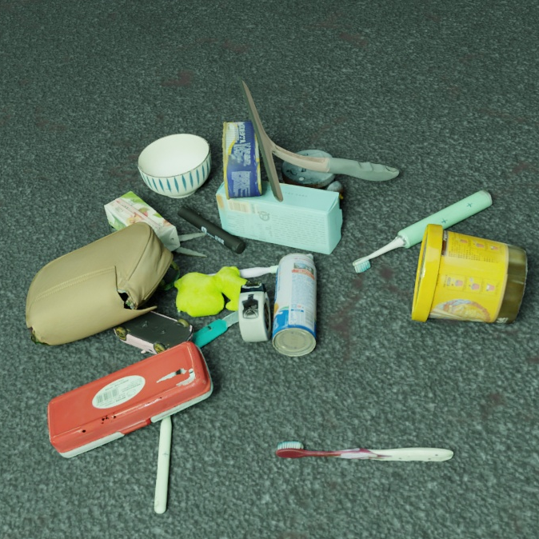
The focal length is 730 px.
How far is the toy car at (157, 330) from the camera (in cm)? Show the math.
Edge pixels: (114, 329), (192, 334)
Physical span: about 10.1 cm
Apparent span = sqrt((192 - 114)^2 + (334 - 329)^2) = 78 px
Depth = focal length * physical span / apparent span = 730 * 10.1 / 78 = 94.5 cm
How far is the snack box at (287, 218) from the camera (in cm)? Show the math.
Edge pixels: (216, 202), (342, 223)
Physical span: about 18.2 cm
Apparent span = sqrt((342 - 216)^2 + (223 - 202)^2) = 128 px
Depth = focal length * physical span / apparent span = 730 * 18.2 / 128 = 103.8 cm
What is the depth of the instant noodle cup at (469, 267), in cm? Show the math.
Edge pixels: (416, 274), (526, 273)
Physical span: about 13.2 cm
Apparent span = sqrt((526 - 416)^2 + (274 - 273)^2) = 110 px
Depth = focal length * physical span / apparent span = 730 * 13.2 / 110 = 87.6 cm
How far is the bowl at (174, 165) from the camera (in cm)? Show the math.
Edge pixels: (137, 165), (211, 165)
Physical span: about 11.6 cm
Apparent span = 211 - 137 = 74 px
Depth = focal length * physical span / apparent span = 730 * 11.6 / 74 = 114.4 cm
